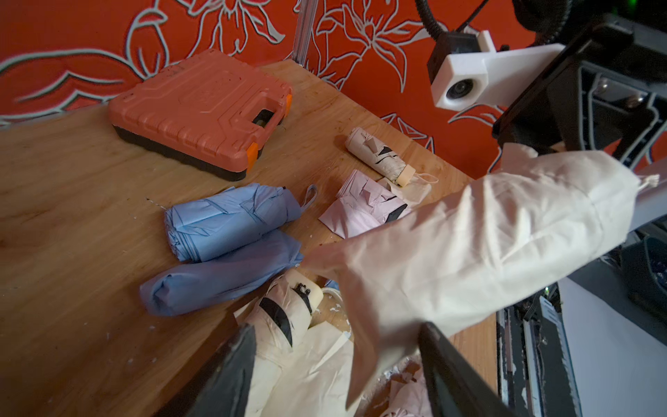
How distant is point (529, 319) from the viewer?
40.8 cm

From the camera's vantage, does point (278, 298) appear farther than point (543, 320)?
No

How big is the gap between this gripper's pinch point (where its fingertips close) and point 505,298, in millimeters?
80

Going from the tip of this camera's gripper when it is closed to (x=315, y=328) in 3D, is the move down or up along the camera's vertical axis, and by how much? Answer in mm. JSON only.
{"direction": "down", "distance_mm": 84}

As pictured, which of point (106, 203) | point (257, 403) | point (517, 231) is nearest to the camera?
point (517, 231)

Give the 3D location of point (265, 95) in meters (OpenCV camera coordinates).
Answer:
(-0.139, -0.193, 0.452)

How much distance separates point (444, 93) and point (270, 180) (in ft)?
0.97

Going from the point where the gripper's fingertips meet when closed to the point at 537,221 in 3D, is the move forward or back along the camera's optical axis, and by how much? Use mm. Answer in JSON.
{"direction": "forward", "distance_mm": 21}

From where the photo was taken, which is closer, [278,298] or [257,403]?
[257,403]

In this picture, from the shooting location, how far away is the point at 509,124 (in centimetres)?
21.1

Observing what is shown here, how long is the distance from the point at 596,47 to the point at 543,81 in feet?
0.10

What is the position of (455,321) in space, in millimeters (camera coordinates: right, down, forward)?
(51, 49, 102)

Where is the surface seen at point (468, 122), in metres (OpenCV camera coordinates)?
(0.376, -0.213, 0.674)

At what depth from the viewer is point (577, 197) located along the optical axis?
11.9 cm

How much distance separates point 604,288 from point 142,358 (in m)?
0.88

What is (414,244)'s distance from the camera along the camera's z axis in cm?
11.4

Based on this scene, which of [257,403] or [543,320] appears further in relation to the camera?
[543,320]

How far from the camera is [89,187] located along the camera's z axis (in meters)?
0.29

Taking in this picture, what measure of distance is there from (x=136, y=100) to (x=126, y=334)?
28.3cm

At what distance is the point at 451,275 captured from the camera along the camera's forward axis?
0.346 feet

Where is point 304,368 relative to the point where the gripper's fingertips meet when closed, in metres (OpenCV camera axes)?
(-0.033, 0.107, 0.140)

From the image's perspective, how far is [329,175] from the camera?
461 millimetres

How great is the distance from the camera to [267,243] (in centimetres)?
31.6

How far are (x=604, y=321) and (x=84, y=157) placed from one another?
0.95 m

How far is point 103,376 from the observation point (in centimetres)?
19.9

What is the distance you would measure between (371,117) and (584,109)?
56.1cm

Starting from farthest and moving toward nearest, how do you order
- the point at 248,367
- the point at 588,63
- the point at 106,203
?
the point at 106,203 → the point at 588,63 → the point at 248,367
